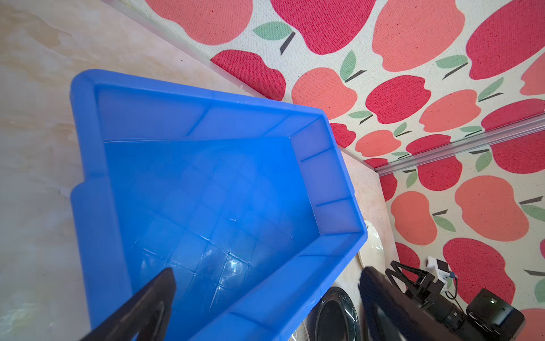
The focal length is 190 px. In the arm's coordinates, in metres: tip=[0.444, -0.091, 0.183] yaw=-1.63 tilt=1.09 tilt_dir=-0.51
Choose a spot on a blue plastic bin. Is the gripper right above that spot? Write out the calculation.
Blue plastic bin: pixel (216, 189)
Spot straight below the gripper: (169, 273)
Offset right in the image ≈ 0.042 m
Offset up in the image ≈ 0.098 m
Image right, in the arm's axes = (cos(yaw), sin(yaw)) = (cos(-1.63), sin(-1.63)) = (-0.059, -0.998)
Image up, in the arm's axes = (-sin(yaw), cos(yaw)) = (0.998, -0.059)
Move = offset right · image right + offset up · image up = 0.042 · (-0.059, -0.998) + 0.098 · (0.998, -0.059) = (0.095, -0.048) m
New position = tip + move = (0.444, -0.091) + (0.095, -0.048) = (0.539, -0.139) m
Distance to move = √(0.095² + (-0.048)²) = 0.106 m
Lined up (within 0.02 m)? 0.106 ≥ 0.02, so no
